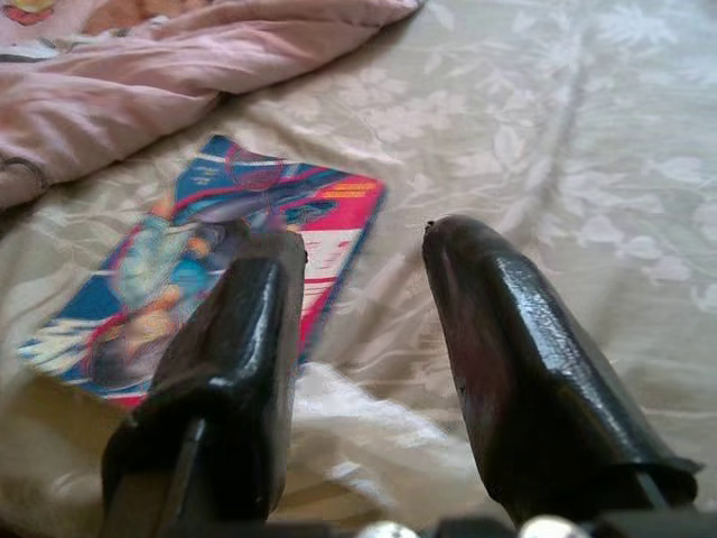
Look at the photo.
Guess how far the spot at pixel x=127, y=118 is from the lens.
350 mm.

Depth to the spot at pixel x=146, y=29, please.
439 mm.

How far back from the lens is the spot at pixel x=688, y=376?
232 mm.

Depth order question: does the spot at pixel x=696, y=378 come after the spot at pixel x=216, y=220 going away from the camera? (Y/N)
N.

Depth check: is the spot at pixel x=511, y=317 in front of the spot at pixel x=140, y=240 from the camera's point of view? (Y/N)
Y.

Based on this photo, what's the distance between the spot at pixel x=511, y=317 and the spot at pixel x=127, y=118?
372 mm.

Determine the distance from the spot at pixel x=146, y=29 to the spot at pixel x=140, y=240.
266 mm.

Next, the distance between the spot at pixel x=696, y=378 and the spot at pixel x=688, y=376.
4 mm.

